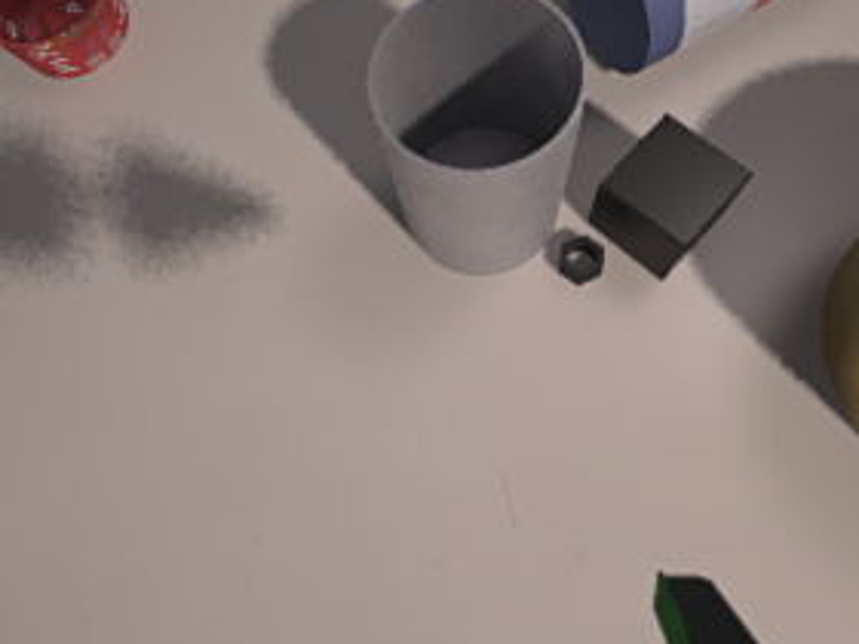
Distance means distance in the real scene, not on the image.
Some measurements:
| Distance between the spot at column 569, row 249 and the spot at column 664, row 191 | 4.2 cm |
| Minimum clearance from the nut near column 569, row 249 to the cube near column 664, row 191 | 0.6 cm |
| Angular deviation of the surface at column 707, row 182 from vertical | 90 deg |
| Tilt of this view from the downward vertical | 15 deg |
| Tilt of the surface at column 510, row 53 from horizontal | 90 deg |
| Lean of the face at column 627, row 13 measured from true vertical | 0 deg |
